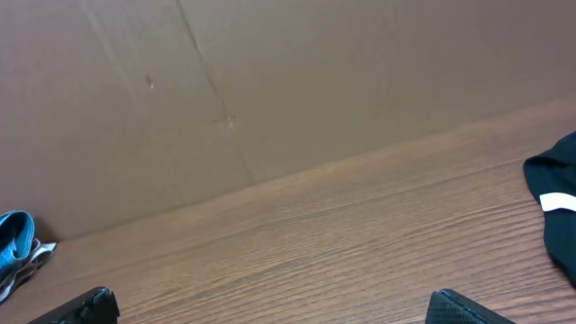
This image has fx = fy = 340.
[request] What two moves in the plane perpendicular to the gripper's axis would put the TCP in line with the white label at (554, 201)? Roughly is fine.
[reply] Shift 29 cm to the right and 8 cm down.
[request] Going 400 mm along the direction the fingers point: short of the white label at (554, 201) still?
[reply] Nope
